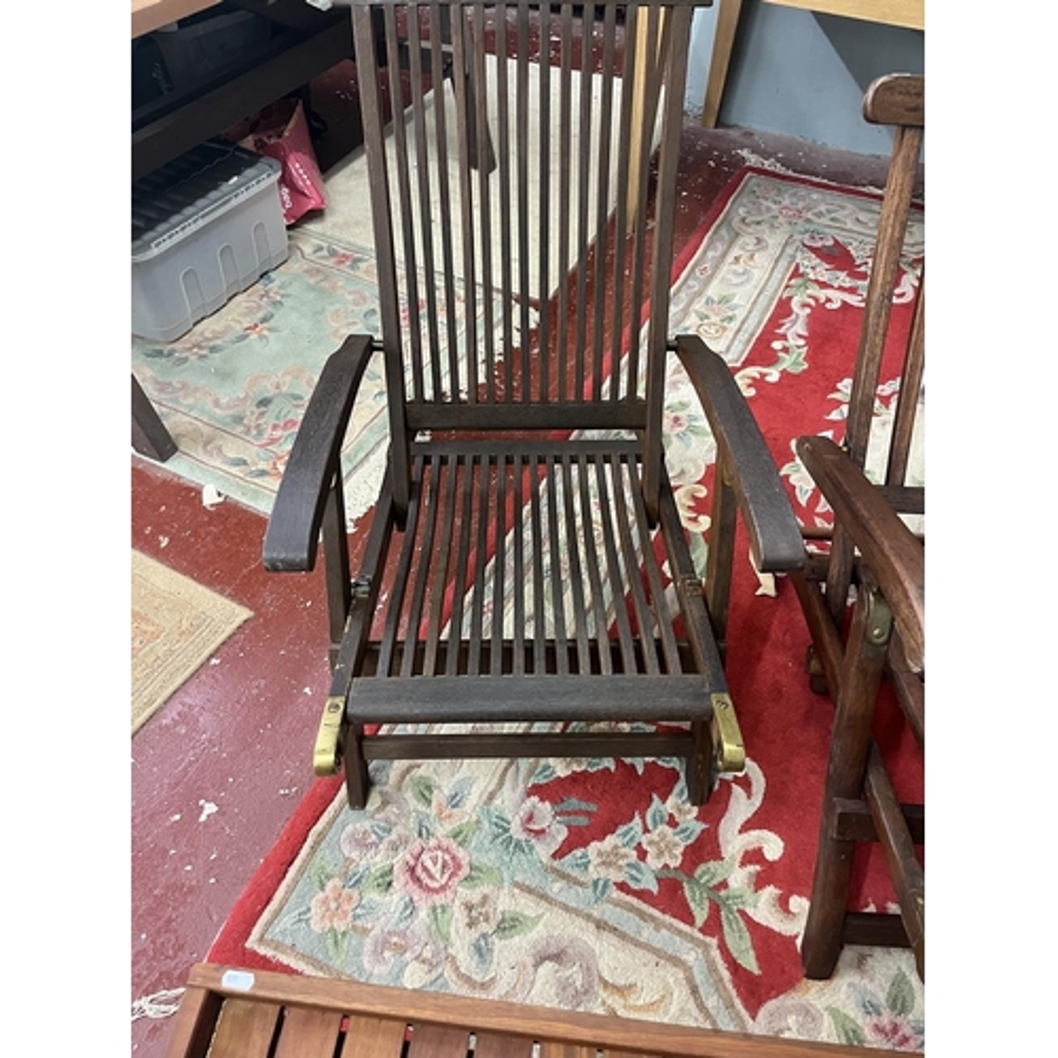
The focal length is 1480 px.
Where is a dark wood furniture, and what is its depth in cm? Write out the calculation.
Location: (877, 589)
Edges: (826, 976), (896, 75)
Span in the image = sqrt((896 - 826)**2 + (976 - 75)**2) = 904 px
True span ~ 101.9 cm
Distance = focal length * true span / span in the image = 1480 * 101.9 / 904 = 166.8 cm
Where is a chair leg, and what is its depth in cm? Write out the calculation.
Location: (845, 781)
Edges: (815, 976), (870, 591)
Span in the image = sqrt((870 - 815)**2 + (976 - 591)**2) = 389 px
True span ~ 43.7 cm
Distance = focal length * true span / span in the image = 1480 * 43.7 / 389 = 166.3 cm
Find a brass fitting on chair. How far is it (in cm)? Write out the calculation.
Location: (329, 739)
Edges: (324, 775), (335, 697)
Span in the image = sqrt((335 - 324)**2 + (775 - 697)**2) = 79 px
True span ~ 8.8 cm
Distance = focal length * true span / span in the image = 1480 * 8.8 / 79 = 164.9 cm
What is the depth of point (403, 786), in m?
1.981
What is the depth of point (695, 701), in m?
1.662
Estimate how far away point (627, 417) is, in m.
1.981
